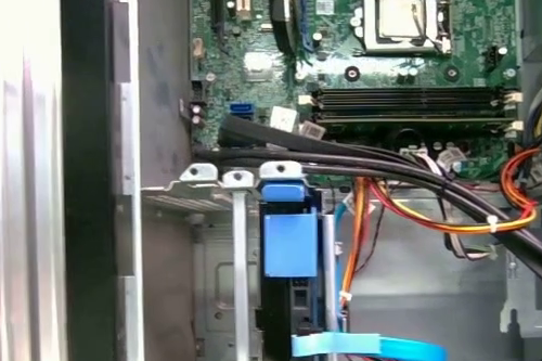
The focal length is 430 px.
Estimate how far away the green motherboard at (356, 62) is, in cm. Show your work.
Real size ≈ 24.3 cm
Edges: (192, 62), (517, 62)
Size in pixels = 517 − 192 = 325 px
Depth = focal length × real size ÷ size in pixels = 430 × 24.3 ÷ 325 = 32.2 cm
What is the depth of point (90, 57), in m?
0.16
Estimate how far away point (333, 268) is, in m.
0.19
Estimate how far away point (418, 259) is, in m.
0.34
